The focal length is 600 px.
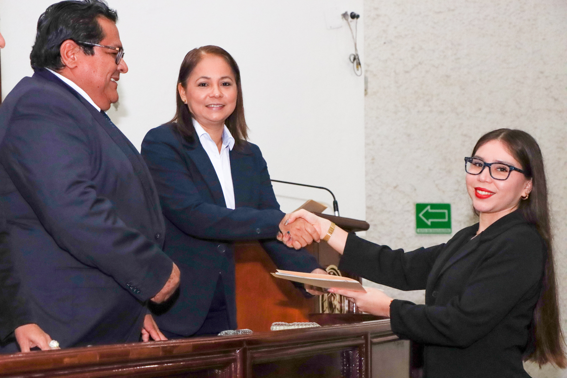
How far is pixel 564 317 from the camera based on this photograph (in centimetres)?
548

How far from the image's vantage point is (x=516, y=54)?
540 centimetres

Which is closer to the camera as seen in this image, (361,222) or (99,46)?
(99,46)

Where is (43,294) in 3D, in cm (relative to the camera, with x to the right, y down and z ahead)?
(-65, 29, 162)

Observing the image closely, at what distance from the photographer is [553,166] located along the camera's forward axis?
5.47 m

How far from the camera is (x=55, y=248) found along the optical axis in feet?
5.46

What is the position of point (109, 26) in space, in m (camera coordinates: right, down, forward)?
(-0.58, -0.54, 2.01)

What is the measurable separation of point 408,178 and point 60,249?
3856 millimetres

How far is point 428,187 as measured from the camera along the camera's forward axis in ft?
16.9

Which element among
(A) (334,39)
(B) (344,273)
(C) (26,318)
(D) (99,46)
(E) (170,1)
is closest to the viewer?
(C) (26,318)

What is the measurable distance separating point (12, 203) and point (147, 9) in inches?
102

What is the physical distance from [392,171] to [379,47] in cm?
105

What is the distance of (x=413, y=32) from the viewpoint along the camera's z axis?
518 cm

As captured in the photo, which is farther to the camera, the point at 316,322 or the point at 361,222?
the point at 361,222

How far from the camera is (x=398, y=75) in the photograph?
5137 mm

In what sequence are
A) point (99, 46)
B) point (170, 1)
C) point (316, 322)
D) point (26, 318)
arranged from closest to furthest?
point (26, 318) < point (99, 46) < point (316, 322) < point (170, 1)

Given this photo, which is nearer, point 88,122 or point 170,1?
point 88,122

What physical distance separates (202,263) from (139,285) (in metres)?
0.57

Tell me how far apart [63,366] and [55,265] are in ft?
1.74

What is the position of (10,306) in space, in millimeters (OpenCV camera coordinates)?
(-690, 298, 1521)

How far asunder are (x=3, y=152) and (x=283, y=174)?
9.85 feet

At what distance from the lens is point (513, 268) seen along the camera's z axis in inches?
69.0

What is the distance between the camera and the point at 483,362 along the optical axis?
5.74ft
